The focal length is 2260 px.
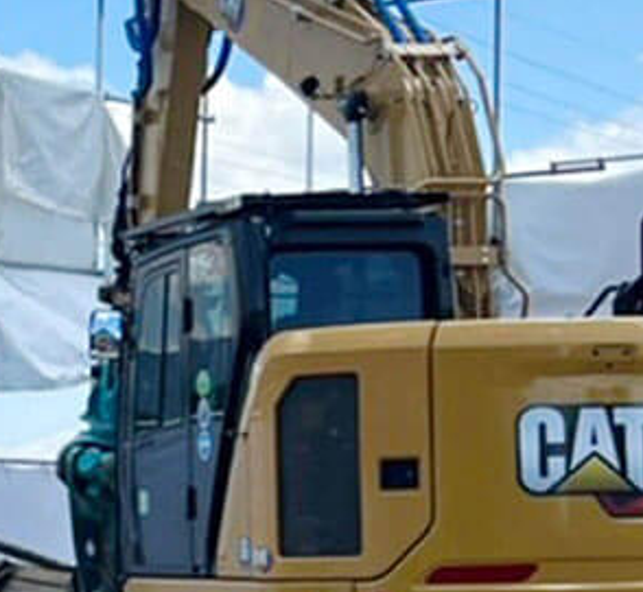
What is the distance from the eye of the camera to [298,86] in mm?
11683

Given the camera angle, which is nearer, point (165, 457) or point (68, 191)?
point (165, 457)

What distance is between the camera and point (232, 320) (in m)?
9.81

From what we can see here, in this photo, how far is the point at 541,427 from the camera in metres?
9.16

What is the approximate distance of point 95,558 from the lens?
12.2 meters

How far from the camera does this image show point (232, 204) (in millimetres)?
9803

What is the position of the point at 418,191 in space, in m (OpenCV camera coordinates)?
(0.44, -0.48, 10.33)

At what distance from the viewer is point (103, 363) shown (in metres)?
12.2

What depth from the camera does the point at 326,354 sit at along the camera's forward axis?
30.5 feet

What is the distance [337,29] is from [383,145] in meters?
0.76

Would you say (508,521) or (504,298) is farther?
(504,298)

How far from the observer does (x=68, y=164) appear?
19865 mm

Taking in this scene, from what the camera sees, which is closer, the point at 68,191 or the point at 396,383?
the point at 396,383

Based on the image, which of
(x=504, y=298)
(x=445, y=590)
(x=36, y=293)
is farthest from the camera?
(x=36, y=293)

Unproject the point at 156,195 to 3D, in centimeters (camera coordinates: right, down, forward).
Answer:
(-93, -56, 1264)

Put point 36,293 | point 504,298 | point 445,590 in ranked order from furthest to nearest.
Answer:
point 36,293 > point 504,298 > point 445,590

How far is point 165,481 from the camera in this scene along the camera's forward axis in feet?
34.7

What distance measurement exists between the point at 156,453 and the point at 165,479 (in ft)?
0.53

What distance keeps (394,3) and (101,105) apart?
8.88 meters

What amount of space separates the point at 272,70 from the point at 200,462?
2751mm

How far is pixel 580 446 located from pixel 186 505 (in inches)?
78.6

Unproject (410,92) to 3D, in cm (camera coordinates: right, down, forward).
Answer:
(42, -98, 1089)

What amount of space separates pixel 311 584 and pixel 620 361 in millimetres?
1558
